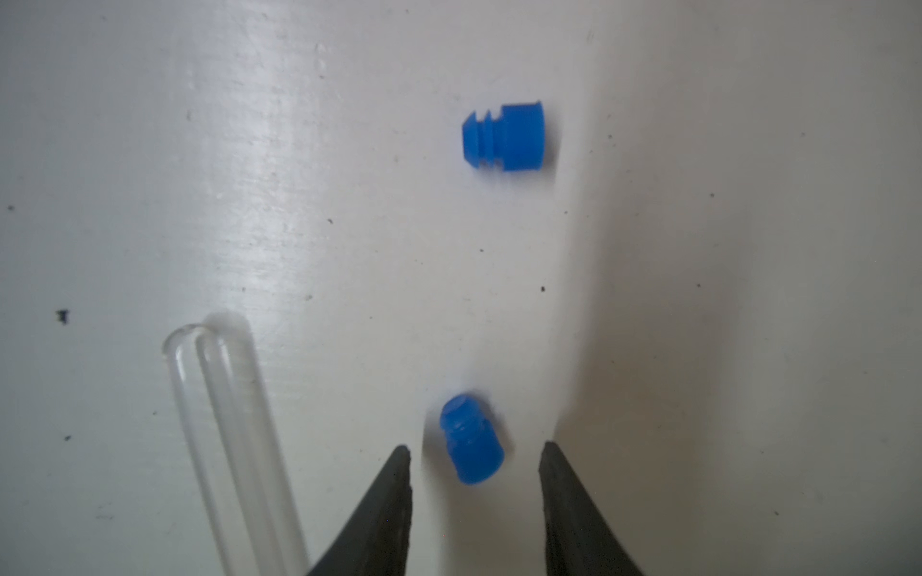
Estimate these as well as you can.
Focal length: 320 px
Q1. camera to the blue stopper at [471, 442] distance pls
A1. 10.1 centimetres

